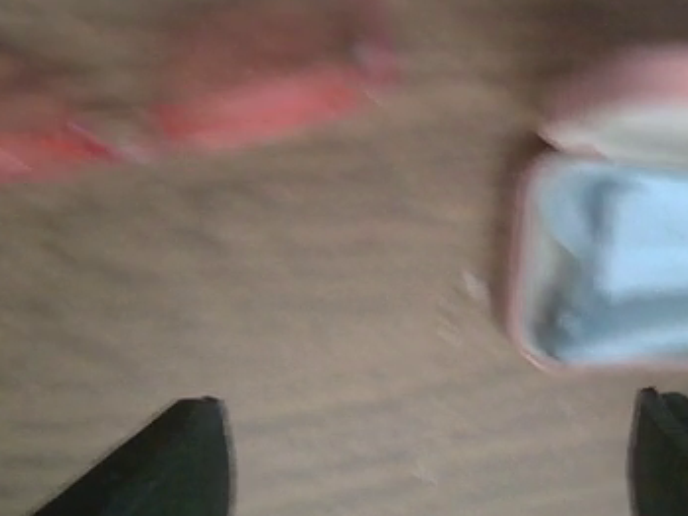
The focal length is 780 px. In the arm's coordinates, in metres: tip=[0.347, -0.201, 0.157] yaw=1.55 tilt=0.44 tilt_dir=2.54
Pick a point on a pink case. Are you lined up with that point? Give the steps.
Pink case: at (677, 107)
Going straight down, the gripper lands at: (312, 239)
Offset right in the image ≈ 0.080 m
Offset up in the image ≈ 0.040 m
Image right, in the arm's axes = (cos(yaw), sin(yaw)) = (cos(1.55), sin(1.55)) = (0.021, 1.000)
Image up, in the arm's axes = (-sin(yaw), cos(yaw)) = (-1.000, 0.021)
Move = offset right × image right + offset up × image up = 0.080 × (0.021, 1.000) + 0.040 × (-1.000, 0.021) = (-0.038, 0.081) m
Goal = tip + move = (0.347, -0.201) + (-0.038, 0.081) = (0.309, -0.120) m
Length of the move = √((-0.038)² + 0.081²) = 0.089 m
Lined up (within 0.02 m)? 0.089 ≥ 0.02, so no
